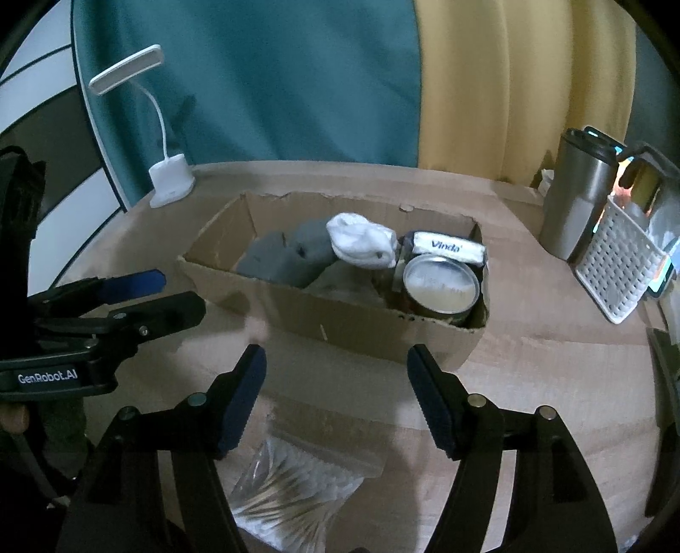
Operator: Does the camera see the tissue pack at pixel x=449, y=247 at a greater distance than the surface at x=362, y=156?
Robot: No.
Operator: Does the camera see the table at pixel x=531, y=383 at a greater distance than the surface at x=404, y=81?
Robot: No.
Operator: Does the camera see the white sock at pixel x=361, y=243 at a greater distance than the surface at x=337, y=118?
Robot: No.
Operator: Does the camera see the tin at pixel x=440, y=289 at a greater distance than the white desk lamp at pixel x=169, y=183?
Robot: No.
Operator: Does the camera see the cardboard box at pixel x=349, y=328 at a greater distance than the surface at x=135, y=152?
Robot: No.
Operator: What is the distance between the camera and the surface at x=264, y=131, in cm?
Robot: 47.5 centimeters.
